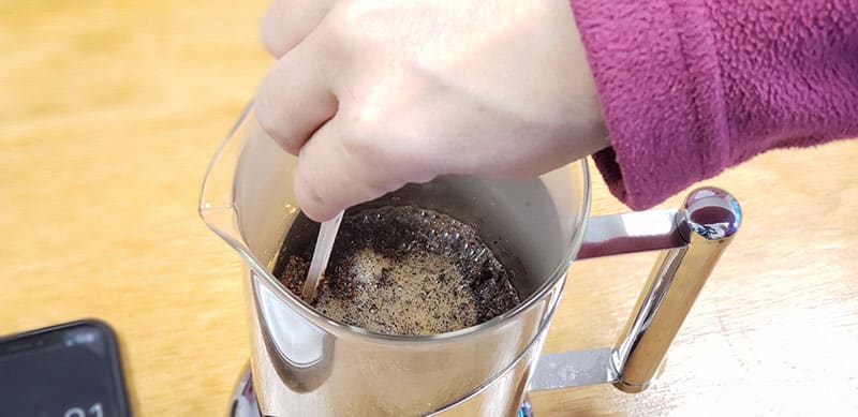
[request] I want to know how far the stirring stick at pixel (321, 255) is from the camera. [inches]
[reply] 16.9
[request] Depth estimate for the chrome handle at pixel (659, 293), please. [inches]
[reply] 17.6
